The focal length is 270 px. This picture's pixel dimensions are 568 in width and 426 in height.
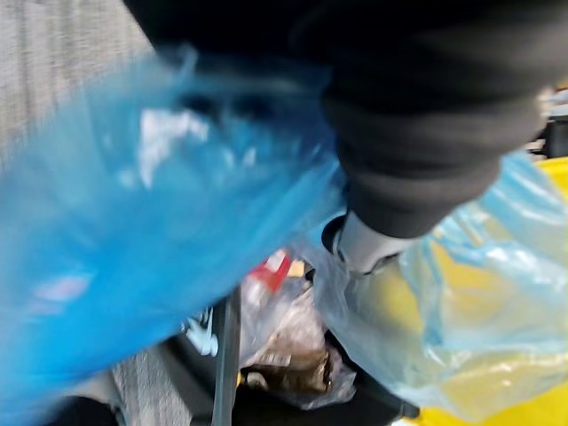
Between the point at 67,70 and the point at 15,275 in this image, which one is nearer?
the point at 15,275

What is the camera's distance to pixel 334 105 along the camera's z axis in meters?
0.064

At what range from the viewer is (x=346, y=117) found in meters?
0.062

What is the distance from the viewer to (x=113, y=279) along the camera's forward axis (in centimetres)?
9.8

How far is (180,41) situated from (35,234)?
0.076m

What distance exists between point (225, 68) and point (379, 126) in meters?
0.046

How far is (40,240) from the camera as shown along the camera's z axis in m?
0.088

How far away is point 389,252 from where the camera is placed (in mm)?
95

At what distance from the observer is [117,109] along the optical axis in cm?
7.3

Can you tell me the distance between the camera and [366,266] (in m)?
0.108

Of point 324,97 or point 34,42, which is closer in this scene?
point 324,97

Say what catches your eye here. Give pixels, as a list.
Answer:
- bag (134, 231)

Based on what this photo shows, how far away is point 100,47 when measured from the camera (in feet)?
1.540

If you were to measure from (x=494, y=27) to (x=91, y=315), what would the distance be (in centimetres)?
14.4

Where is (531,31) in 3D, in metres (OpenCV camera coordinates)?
(0.037, -0.030, 0.042)

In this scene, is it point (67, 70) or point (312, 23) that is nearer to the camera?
point (312, 23)

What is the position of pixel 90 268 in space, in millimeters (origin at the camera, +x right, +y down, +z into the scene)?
(-71, 17, 95)
